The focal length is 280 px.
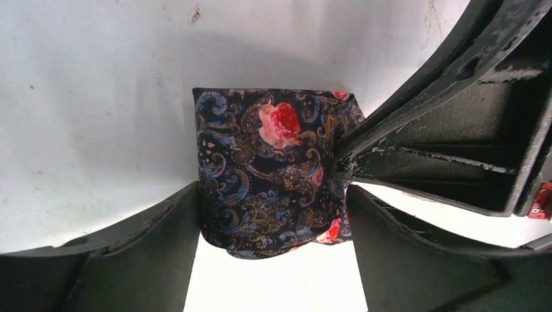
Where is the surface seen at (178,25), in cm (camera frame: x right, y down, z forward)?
(-4.6, -6.1, 12.8)

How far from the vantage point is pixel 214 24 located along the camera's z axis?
13.4cm

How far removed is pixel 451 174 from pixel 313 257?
123 millimetres

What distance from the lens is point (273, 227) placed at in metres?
0.123

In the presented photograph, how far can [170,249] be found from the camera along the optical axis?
4.00 inches

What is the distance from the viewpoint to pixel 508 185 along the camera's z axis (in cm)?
11.0

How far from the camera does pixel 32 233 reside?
0.428ft

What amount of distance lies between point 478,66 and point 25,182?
187 mm

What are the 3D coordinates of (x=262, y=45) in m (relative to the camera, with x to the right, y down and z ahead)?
(-0.008, -0.059, 0.147)

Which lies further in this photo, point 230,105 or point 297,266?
point 297,266

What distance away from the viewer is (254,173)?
11.7cm

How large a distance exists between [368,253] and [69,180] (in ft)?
0.452

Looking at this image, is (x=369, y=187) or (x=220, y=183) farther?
(x=369, y=187)

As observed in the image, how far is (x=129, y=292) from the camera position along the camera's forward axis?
7.4 centimetres

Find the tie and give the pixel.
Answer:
[271, 175]

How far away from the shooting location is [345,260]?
0.229 m

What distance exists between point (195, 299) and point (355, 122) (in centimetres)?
15.1
